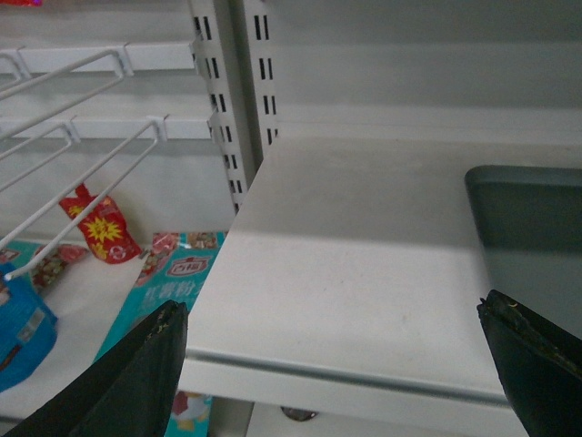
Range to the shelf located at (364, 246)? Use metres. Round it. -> about 0.36m
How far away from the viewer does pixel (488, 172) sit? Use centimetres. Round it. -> about 41cm
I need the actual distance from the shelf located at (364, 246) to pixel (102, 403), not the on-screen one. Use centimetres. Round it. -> about 31cm
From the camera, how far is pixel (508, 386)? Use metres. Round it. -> about 0.09m
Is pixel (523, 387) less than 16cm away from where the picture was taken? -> yes
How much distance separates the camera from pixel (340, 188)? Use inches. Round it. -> about 17in
